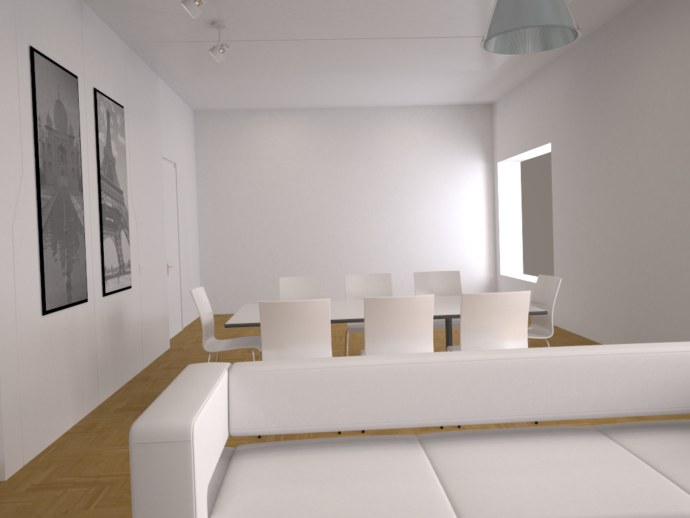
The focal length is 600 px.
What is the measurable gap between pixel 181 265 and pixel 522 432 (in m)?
7.22

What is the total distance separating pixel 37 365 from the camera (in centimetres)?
388

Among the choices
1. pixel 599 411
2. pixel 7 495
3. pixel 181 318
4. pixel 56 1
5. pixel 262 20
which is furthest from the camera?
pixel 181 318

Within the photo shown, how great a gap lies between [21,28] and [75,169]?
1099mm

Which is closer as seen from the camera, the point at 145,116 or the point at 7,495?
the point at 7,495

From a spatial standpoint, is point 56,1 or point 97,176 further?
point 97,176

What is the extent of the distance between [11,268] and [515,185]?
8420 millimetres

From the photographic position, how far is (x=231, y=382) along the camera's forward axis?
2317mm

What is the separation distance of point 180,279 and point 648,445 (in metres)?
7.36

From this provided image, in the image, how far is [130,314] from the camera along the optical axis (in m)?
5.86

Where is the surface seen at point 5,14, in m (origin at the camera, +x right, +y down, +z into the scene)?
(-2.06, -1.41, 3.63)

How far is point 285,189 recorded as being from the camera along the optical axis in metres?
10.3

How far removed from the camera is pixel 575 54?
715 cm

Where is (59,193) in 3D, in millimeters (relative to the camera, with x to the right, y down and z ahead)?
(-2043, -376, 4276)

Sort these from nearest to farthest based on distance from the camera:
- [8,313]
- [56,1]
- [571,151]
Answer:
[8,313], [56,1], [571,151]

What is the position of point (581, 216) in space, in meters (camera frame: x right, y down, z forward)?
(2.82, -0.35, 7.14)

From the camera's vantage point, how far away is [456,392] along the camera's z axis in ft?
7.69

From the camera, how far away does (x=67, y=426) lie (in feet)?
14.1

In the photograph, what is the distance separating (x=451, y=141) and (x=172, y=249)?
5.14 meters

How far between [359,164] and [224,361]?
16.3 feet

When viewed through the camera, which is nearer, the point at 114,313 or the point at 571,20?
the point at 571,20

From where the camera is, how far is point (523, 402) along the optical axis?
7.71ft

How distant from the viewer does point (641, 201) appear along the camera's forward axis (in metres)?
5.82
